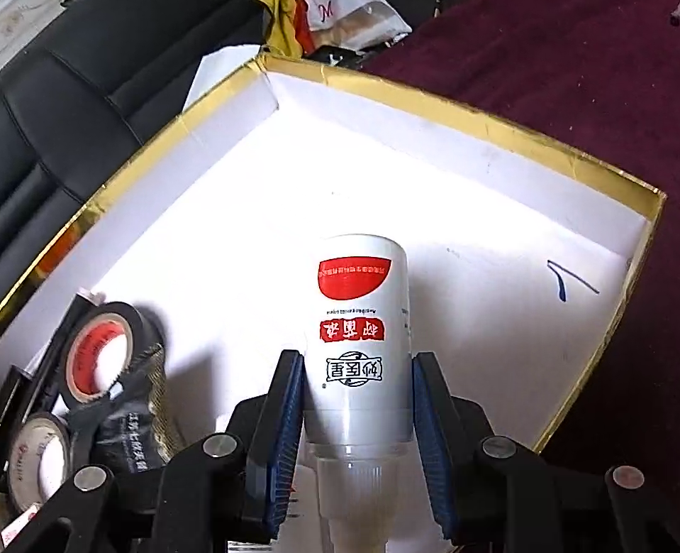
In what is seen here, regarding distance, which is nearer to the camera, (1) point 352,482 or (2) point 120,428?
(1) point 352,482

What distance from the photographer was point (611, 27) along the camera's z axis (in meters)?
0.227

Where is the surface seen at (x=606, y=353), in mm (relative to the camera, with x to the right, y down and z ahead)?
(96, 29, 134)

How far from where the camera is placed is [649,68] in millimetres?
196

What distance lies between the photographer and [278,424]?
8.8cm

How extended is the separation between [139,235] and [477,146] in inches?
7.42

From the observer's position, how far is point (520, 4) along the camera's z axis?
269mm

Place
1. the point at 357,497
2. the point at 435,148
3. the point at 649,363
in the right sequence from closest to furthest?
1. the point at 357,497
2. the point at 649,363
3. the point at 435,148

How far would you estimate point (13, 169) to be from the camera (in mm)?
719

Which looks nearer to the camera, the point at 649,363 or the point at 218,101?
the point at 649,363

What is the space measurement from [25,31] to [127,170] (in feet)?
3.433

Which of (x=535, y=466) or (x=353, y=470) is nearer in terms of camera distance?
(x=535, y=466)

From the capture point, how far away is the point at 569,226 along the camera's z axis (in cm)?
15.2

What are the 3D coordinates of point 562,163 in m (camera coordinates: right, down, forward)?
(0.079, -0.039, 0.136)

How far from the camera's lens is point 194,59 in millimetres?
880

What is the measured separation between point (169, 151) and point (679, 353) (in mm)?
263

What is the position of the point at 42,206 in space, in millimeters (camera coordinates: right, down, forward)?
(-650, -142, 780)

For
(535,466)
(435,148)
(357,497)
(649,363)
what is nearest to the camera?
(535,466)

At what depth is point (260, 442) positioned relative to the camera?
0.083 meters

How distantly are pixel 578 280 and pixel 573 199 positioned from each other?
0.099 feet

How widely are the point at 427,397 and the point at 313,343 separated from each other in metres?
0.032

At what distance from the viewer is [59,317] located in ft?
0.705

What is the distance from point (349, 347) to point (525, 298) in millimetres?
79
